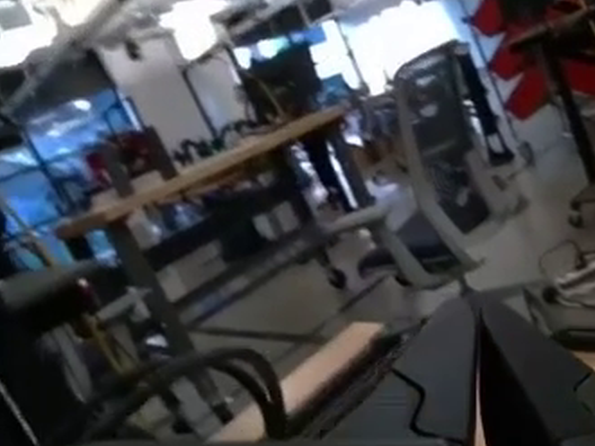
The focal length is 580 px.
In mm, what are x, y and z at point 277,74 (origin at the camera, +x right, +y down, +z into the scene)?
(-102, -889, 3577)

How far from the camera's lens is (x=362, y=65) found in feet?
15.131

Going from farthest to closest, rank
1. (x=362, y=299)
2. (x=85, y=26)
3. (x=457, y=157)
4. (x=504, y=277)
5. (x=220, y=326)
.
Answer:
(x=85, y=26)
(x=220, y=326)
(x=362, y=299)
(x=504, y=277)
(x=457, y=157)

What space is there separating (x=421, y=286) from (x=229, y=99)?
3332 millimetres

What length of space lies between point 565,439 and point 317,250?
370.8cm

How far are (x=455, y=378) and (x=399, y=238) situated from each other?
2.046 metres

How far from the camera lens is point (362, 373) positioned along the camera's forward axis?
27.57 inches

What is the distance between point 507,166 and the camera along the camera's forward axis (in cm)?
431.1

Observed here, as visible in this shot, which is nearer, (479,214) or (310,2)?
(479,214)

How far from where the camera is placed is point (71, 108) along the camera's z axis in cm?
479.2

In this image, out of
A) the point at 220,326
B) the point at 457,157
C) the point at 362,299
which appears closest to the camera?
the point at 457,157

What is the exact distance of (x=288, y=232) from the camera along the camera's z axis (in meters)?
3.627

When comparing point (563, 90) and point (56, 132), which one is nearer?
point (563, 90)

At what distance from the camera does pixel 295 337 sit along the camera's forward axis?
3.067m

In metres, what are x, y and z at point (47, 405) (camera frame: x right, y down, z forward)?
(-0.145, 0.109, 0.379)

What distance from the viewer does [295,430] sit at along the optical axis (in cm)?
65.1

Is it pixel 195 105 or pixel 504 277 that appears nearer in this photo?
pixel 504 277

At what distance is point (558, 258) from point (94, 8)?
12.202ft

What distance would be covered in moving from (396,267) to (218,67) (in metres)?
3.356

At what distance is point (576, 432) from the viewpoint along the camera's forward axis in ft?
0.182

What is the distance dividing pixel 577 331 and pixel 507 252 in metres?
2.548

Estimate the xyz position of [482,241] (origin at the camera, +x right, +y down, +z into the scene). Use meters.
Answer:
(0.650, 0.067, 1.971)

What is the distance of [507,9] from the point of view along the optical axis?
2.482 m
